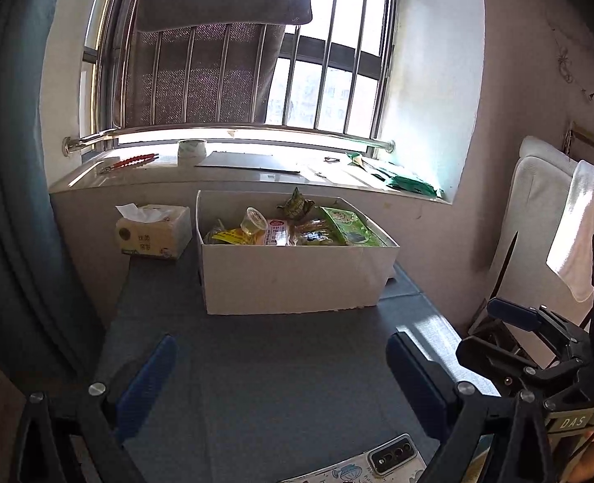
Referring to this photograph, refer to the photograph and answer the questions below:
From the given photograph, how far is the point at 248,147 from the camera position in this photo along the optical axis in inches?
36.31

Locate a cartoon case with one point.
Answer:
(354, 476)

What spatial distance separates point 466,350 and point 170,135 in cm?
107.5

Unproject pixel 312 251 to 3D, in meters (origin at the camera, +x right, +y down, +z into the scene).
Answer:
(0.020, 0.013, 0.325)

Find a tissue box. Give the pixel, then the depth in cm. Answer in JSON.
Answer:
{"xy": [153, 232], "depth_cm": 41.1}

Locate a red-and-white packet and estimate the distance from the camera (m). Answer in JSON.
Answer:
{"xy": [278, 230], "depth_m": 0.429}

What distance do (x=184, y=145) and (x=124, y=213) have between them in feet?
1.34

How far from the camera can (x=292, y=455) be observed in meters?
0.19

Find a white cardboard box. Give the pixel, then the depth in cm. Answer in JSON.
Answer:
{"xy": [287, 274], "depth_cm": 33.5}

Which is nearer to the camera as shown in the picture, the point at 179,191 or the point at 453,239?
the point at 179,191

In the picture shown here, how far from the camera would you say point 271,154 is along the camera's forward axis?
0.85 meters

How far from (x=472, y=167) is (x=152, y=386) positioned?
0.92 metres

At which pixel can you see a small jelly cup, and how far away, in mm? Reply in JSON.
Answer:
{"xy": [255, 220], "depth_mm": 416}

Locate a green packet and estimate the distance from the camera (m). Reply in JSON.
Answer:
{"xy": [349, 230], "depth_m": 0.413}

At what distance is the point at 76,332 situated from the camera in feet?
1.54

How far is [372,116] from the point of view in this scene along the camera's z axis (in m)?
1.03

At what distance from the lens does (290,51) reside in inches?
30.36

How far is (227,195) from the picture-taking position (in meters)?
0.46

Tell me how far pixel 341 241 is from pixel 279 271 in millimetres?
117

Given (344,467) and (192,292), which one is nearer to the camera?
(344,467)

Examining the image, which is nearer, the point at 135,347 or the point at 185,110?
the point at 135,347

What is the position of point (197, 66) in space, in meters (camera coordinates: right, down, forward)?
(-0.346, -0.644, 0.715)

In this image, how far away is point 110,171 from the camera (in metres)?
0.55
